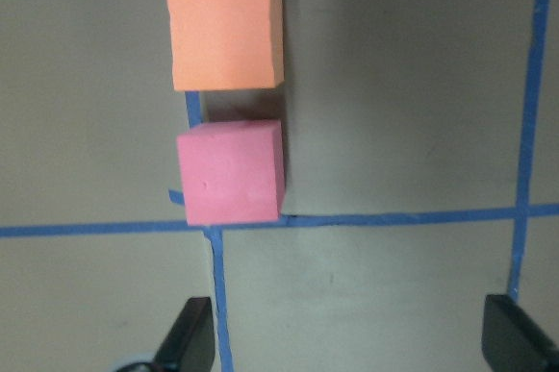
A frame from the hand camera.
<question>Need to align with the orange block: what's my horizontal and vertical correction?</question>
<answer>6.4 cm to the left; 11.6 cm up.</answer>
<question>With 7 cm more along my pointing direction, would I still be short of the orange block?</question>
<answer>Yes.</answer>
